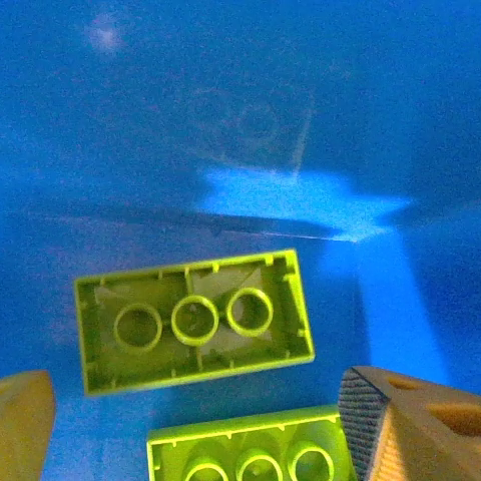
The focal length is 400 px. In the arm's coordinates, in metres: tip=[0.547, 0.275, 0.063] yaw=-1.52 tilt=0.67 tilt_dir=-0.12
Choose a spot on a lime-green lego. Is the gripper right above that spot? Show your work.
Lime-green lego: at (208, 320)
Going straight down, the gripper lands at: (187, 377)
Error right in the picture ≈ 0.006 m
Error up in the picture ≈ 0.017 m
Picture right, in the arm's axes = (cos(yaw), sin(yaw)) = (cos(-1.52), sin(-1.52)) = (0.051, -0.999)
Picture up, in the arm's axes = (-sin(yaw), cos(yaw)) = (0.999, 0.051)
Move = error right · picture right + error up · picture up = 0.006 · (0.051, -0.999) + 0.017 · (0.999, 0.051) = (0.017, -0.005) m
New position = tip + move = (0.547, 0.275) + (0.017, -0.005) = (0.564, 0.270) m
Length of the move = √(0.017² + (-0.005)²) = 0.018 m
Lined up (within 0.02 m)? 0.018 < 0.02, so yes
